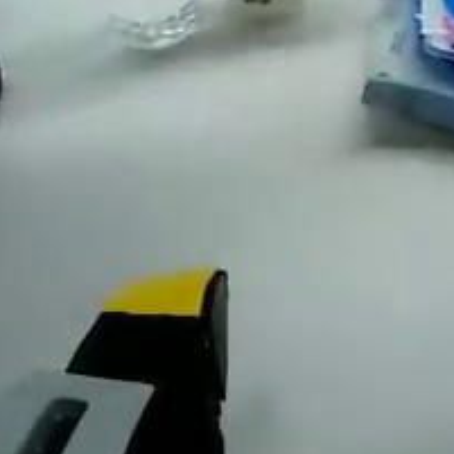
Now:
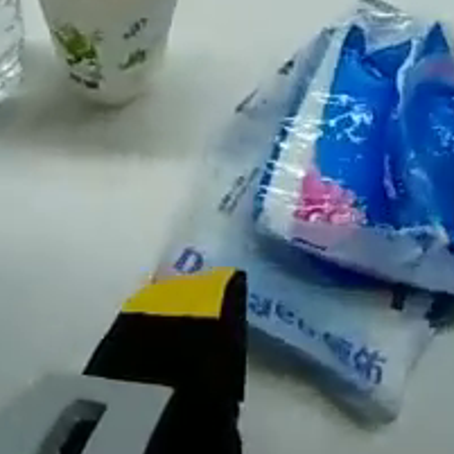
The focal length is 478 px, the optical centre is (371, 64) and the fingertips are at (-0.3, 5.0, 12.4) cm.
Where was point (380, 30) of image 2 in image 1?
out of view
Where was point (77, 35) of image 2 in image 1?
out of view
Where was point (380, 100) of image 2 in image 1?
out of view
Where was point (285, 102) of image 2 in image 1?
out of view
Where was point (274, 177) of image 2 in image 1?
[423, 24]
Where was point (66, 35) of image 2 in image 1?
out of view
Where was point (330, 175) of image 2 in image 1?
out of view
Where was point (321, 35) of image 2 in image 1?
out of view
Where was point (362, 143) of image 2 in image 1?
out of view
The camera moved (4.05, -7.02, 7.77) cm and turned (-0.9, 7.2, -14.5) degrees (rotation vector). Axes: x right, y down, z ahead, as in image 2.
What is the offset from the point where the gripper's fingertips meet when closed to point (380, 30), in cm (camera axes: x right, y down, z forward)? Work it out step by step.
Same point in image 1: out of view, so can't triangulate
Depth by eye ≈ 26.4 cm
Right of the camera = (x − centre x) × depth / focal length = (380 − 371) × 26.4 / 478 = 0.5 cm
Down from the camera = (y − centre y) × depth / focal length = (30 − 64) × 26.4 / 478 = -1.9 cm
Offset = (right, down, depth) − fingertips = (0.5, -1.9, 26.4) − (-0.3, 5.0, 12.4) = (0.8, -6.9, 14.0) cm
Between the fingers? no
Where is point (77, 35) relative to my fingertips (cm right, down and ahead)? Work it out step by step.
Same point in image 1: out of view, so can't triangulate
Depth by eye ≈ 16.4 cm
Right of the camera ≈ -11.7 cm
Down from the camera ≈ -1.2 cm
Offset = (right, down, depth) − fingertips = (-11.7, -1.2, 16.4) − (-0.3, 5.0, 12.4) = (-11.4, -6.2, 4.0) cm
Between the fingers? no
